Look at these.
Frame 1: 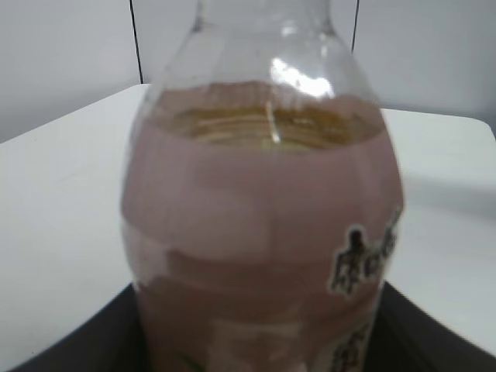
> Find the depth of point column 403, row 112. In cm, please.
From the lens, point column 403, row 112 is about 48.5 cm away.
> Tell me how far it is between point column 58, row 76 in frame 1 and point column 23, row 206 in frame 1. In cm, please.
In the real scene, point column 58, row 76 in frame 1 and point column 23, row 206 in frame 1 are separated by 27.3 cm, point to point.
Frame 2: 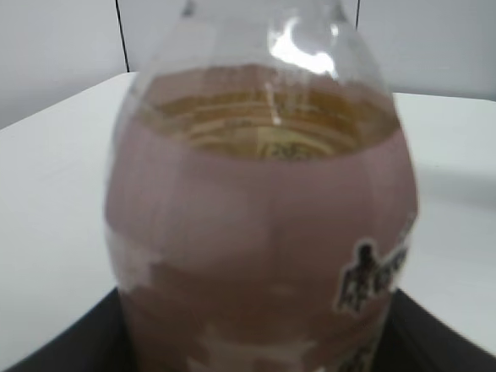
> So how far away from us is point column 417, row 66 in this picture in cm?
Point column 417, row 66 lies at roughly 49.1 cm from the camera.
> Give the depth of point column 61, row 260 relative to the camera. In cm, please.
The distance from the camera to point column 61, row 260 is 25.0 cm.
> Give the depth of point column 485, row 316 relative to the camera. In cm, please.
From the viewpoint of this photo, point column 485, row 316 is 21.7 cm away.
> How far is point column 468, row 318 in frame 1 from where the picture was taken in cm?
Point column 468, row 318 in frame 1 sits 21.1 cm from the camera.
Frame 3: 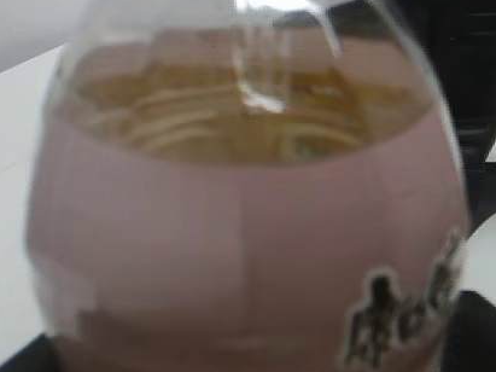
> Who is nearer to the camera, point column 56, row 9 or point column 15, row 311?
Of point column 56, row 9 and point column 15, row 311, the one in front from the camera's view is point column 15, row 311.
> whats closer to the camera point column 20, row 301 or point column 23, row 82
Of point column 20, row 301 and point column 23, row 82, nearest the camera position is point column 20, row 301.
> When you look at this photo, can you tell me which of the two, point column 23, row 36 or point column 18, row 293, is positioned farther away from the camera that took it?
From the camera's viewpoint, the farther of point column 23, row 36 and point column 18, row 293 is point column 23, row 36.
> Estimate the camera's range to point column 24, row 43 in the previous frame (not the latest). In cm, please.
The camera sees point column 24, row 43 in the previous frame (not the latest) at a depth of 48.5 cm.
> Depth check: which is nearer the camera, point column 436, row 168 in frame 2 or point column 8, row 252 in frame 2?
Checking point column 436, row 168 in frame 2 against point column 8, row 252 in frame 2, the one with less depth is point column 8, row 252 in frame 2.
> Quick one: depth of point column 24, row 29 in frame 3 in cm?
The image puts point column 24, row 29 in frame 3 at a depth of 56.6 cm.
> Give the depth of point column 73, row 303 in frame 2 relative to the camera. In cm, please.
Point column 73, row 303 in frame 2 lies at roughly 22.2 cm from the camera.
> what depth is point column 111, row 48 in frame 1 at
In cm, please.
The distance from the camera to point column 111, row 48 in frame 1 is 56.8 cm.
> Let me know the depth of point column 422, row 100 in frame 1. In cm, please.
Seen from the camera, point column 422, row 100 in frame 1 lies at a depth of 49.5 cm.
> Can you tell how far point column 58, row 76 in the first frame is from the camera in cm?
By my estimate, point column 58, row 76 in the first frame is 51.0 cm from the camera.
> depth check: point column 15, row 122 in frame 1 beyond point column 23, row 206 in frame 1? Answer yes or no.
yes
